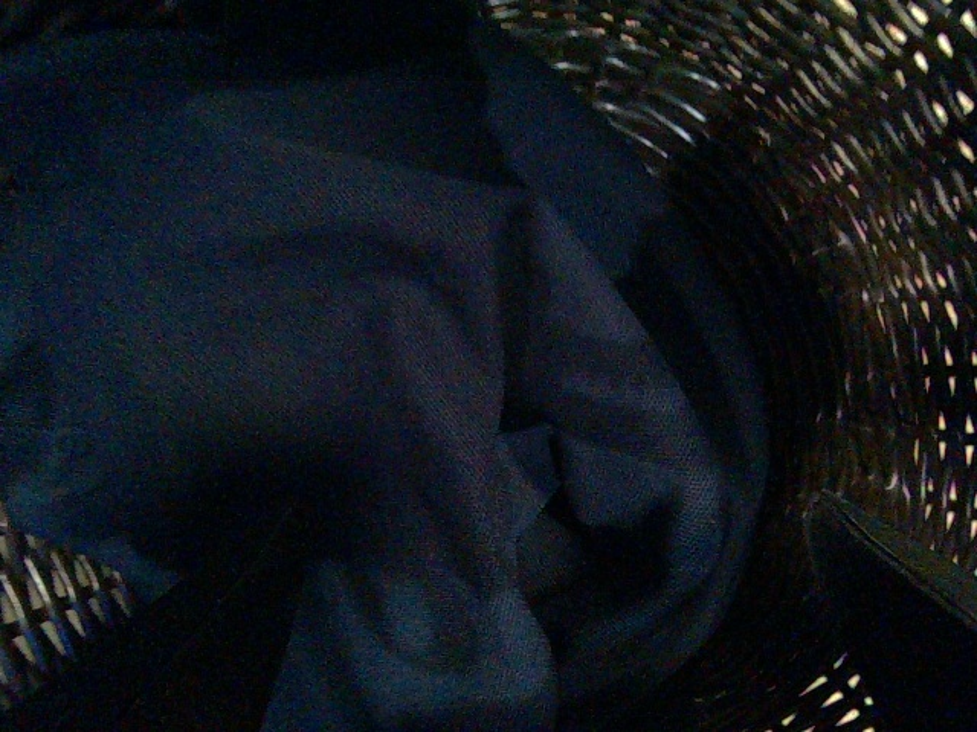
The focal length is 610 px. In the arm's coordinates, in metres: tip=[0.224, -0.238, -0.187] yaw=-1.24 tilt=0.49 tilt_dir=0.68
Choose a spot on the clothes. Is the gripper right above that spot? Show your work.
Clothes: pixel (380, 353)
Going straight down, the gripper lands at: (557, 454)
Offset right in the image ≈ -0.033 m
Offset up in the image ≈ 0.025 m
Image right, in the arm's axes = (cos(yaw), sin(yaw)) = (cos(-1.24), sin(-1.24)) = (0.325, -0.946)
Image up, in the arm's axes = (-sin(yaw), cos(yaw)) = (0.946, 0.325)
Move = offset right × image right + offset up × image up = -0.033 × (0.325, -0.946) + 0.025 × (0.946, 0.325) = (0.013, 0.039) m
Goal = tip + move = (0.224, -0.238) + (0.013, 0.039) = (0.237, -0.199) m
Distance to move = √(0.013² + 0.039²) = 0.041 m
Lined up (within 0.02 m)? 0.041 ≥ 0.02, so no
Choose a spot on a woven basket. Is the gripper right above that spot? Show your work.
Woven basket: pixel (857, 229)
Going straight down, the gripper lands at: (557, 454)
Offset right in the image ≈ 0.105 m
Offset up in the image ≈ 0.072 m
Image right, in the arm's axes = (cos(yaw), sin(yaw)) = (cos(-1.24), sin(-1.24)) = (0.325, -0.946)
Image up, in the arm's axes = (-sin(yaw), cos(yaw)) = (0.946, 0.325)
Move = offset right × image right + offset up × image up = 0.105 × (0.325, -0.946) + 0.072 × (0.946, 0.325) = (0.102, -0.076) m
Goal = tip + move = (0.224, -0.238) + (0.102, -0.076) = (0.326, -0.314) m
Distance to move = √(0.102² + (-0.076)²) = 0.127 m
Lined up (within 0.02 m)? 0.127 ≥ 0.02, so no
